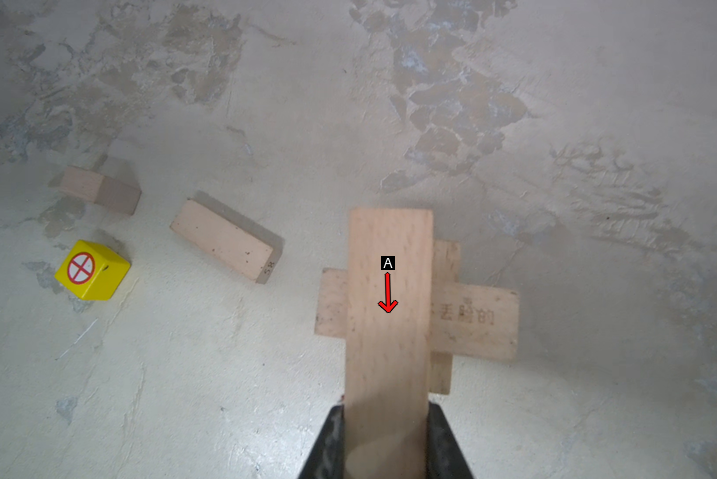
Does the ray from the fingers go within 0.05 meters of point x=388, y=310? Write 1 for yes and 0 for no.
1
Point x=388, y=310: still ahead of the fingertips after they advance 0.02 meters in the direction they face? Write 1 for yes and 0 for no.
0
